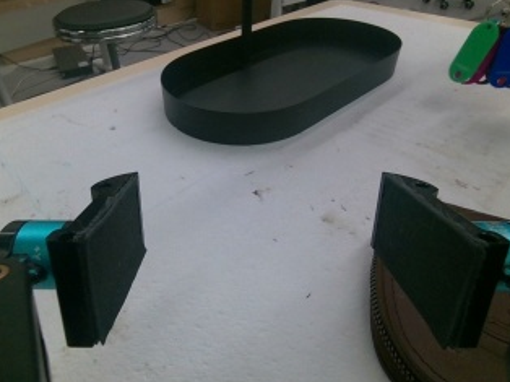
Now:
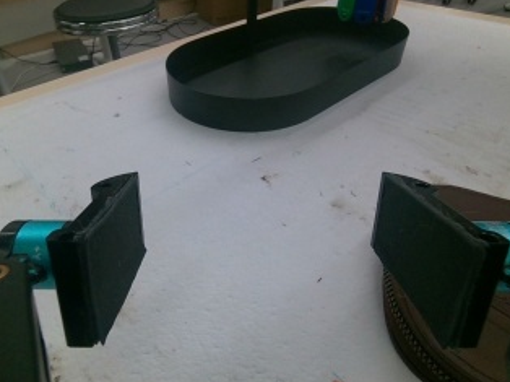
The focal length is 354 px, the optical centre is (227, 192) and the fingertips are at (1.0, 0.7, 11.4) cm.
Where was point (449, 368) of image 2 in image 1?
[423, 380]
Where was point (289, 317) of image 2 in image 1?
[278, 334]
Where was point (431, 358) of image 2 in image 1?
[409, 370]
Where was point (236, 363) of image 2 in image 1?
[225, 380]
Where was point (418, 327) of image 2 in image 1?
[401, 344]
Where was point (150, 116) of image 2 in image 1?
[145, 129]
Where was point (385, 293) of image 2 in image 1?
[372, 309]
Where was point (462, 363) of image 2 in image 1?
[434, 375]
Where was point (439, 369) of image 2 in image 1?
out of view
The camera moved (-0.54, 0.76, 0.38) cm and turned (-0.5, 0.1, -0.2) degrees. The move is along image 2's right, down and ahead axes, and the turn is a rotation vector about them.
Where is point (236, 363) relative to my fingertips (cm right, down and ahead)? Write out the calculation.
Match in image 1: (225, 380)
Lens distortion: small
With the camera's turn undone = (225, 380) rotated by (0.5, -0.1, 0.2) degrees = (224, 376)
Disparity in y = 376 - 363 = 13 px
Pixels from centre = 376 - 192 = 184 px
Depth = (focal length * move down - pixels from centre * move ahead) / disparity = (354 * 0.76 - 184 * 0.38) / 13 = (269.04 - 69.92) / 13 = 199.12 / 13 = 15.3 cm
Right of the camera = (x - centre x) * depth / focal length = (236 - 227) * 15.3 / 354 = 0.4 cm
Down from the camera = (y - centre y) * depth / focal length = (363 - 192) * 15.3 / 354 = 7.4 cm
Offset = (right, down, depth) - fingertips = (0.4, 7.4, 15.3) - (1.0, 0.7, 11.4) = (-0.6, 6.7, 3.9) cm
Is that point where the fingertips would close? no
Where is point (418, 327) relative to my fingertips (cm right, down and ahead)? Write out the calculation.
Match in image 1: (401, 344)
Lens distortion: small
With the camera's turn undone = (401, 344) rotated by (0.5, -0.1, 0.2) degrees = (399, 341)
Disparity in x = 399 - 418 = -19 px
Pixels from centre = 399 - 227 = 172 px
Depth = (focal length * move right - pixels from centre * move ahead) / disparity = (354 * (-0.54) - 172 * 0.38) / (-19) = (-191.16 - 65.36) / (-19) = -256.52 / (-19) = 13.5 cm
Right of the camera = (x - centre x) * depth / focal length = (418 - 227) * 13.5 / 354 = 7.3 cm
Down from the camera = (y - centre y) * depth / focal length = (327 - 192) * 13.5 / 354 = 5.1 cm
Offset = (right, down, depth) - fingertips = (7.3, 5.1, 13.5) - (1.0, 0.7, 11.4) = (6.3, 4.4, 2.1) cm
Is that point where the fingertips would close? no
